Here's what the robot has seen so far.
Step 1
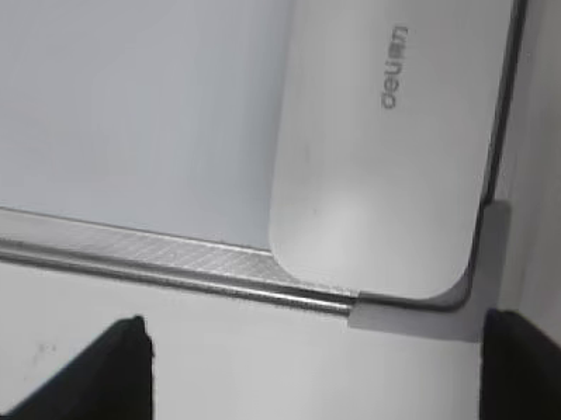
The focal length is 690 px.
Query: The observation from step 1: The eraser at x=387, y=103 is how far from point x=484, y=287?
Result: My estimate is 2.7in.
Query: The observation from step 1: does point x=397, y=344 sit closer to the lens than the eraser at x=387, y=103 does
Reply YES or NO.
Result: NO
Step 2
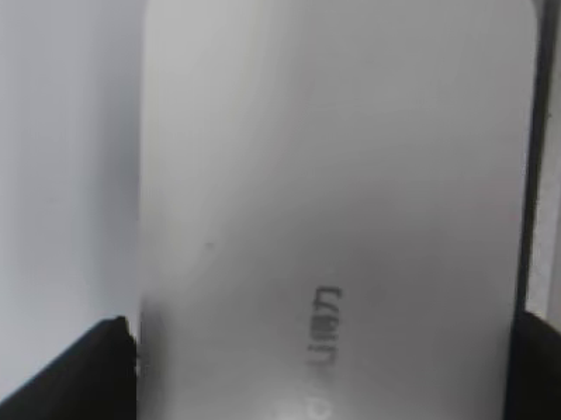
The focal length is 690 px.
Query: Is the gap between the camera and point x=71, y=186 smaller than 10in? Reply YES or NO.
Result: YES
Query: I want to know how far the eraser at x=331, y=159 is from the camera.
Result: It's about 4.2in away.
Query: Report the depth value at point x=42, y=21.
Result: That's 5.5in.
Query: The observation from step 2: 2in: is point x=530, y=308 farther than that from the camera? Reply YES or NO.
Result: YES
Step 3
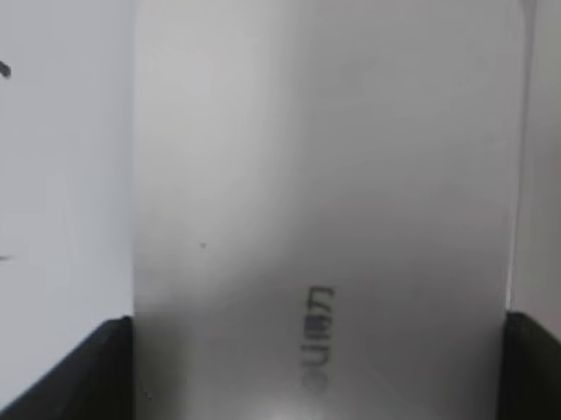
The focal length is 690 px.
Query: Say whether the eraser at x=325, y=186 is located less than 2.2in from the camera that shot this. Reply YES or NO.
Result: NO
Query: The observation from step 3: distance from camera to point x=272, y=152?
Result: Roughly 4.2in from the viewpoint.
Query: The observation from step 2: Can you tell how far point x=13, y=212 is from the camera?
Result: The camera is 5.8in from point x=13, y=212.
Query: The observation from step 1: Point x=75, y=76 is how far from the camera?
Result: About 9.4in.
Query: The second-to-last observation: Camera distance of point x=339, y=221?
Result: 4.2in from the camera.
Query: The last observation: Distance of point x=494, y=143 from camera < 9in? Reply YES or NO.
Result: YES
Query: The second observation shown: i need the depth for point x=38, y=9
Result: Point x=38, y=9 sits about 5.5in away.
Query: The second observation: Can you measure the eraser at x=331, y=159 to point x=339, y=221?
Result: That's roughly 0.4in.
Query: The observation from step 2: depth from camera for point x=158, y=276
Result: The camera is 4.4in from point x=158, y=276.
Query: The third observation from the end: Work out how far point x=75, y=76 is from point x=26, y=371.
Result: That's roughly 4.2in.
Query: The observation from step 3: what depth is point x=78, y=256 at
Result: Close to 7.5in.
